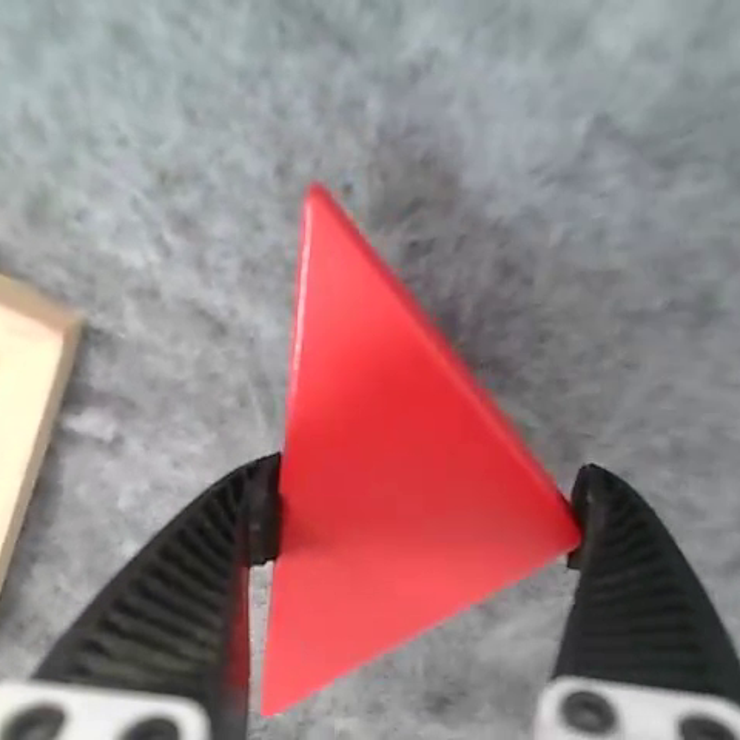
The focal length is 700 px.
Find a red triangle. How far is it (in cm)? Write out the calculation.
Pixel: (420, 504)
Edge pixels: (284, 449), (541, 471)
Apparent span = sqrt((541 - 284)^2 + (471 - 449)^2) = 258 px
Physical span: about 4.0 cm
Distance = focal length * physical span / apparent span = 700 * 4.0 / 258 = 10.9 cm
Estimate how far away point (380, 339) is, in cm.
10.0
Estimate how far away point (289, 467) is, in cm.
11.1
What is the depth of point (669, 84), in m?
0.10
